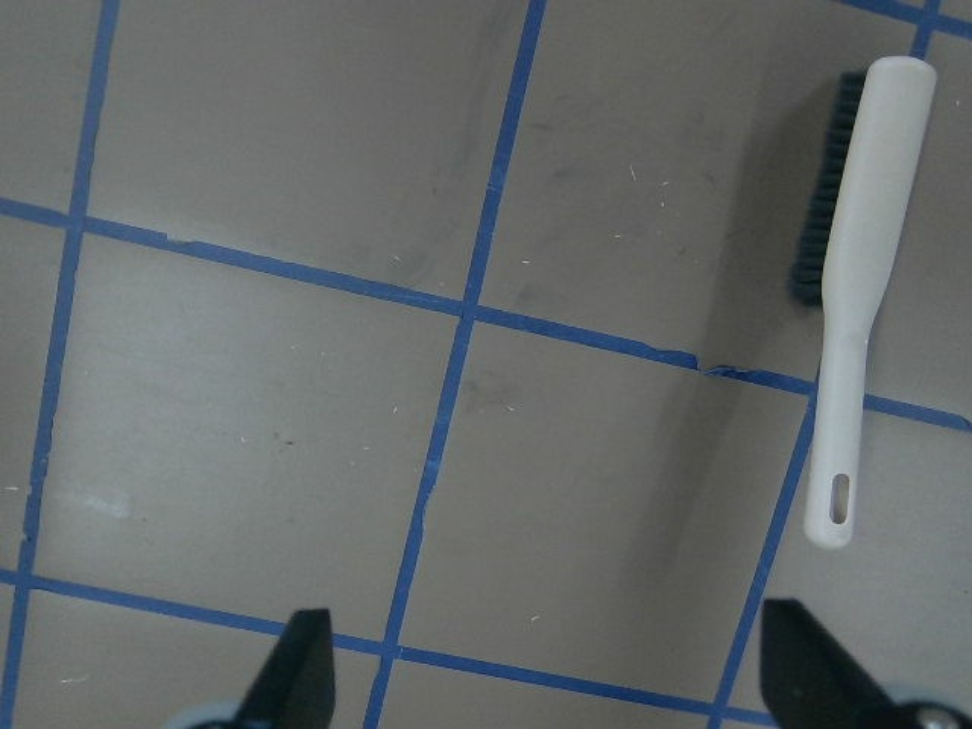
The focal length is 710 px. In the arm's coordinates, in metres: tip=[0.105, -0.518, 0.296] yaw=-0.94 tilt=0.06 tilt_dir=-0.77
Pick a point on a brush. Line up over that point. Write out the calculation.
Brush: pixel (878, 120)
Spot straight below the gripper: (485, 413)
Gap right in the picture ≈ 0.217 m
Gap up in the picture ≈ 0.166 m
Picture right, in the arm's axes = (cos(yaw), sin(yaw)) = (cos(-0.94), sin(-0.94)) = (0.590, -0.808)
Picture up, in the arm's axes = (-sin(yaw), cos(yaw)) = (0.808, 0.590)
Move = gap right × picture right + gap up × picture up = 0.217 × (0.590, -0.808) + 0.166 × (0.808, 0.590) = (0.262, -0.077) m
Goal = tip + move = (0.105, -0.518) + (0.262, -0.077) = (0.367, -0.595) m
Distance to move = √(0.262² + (-0.077)²) = 0.273 m
Lined up to begin with (within 0.02 m)? 0.273 ≥ 0.02, so no
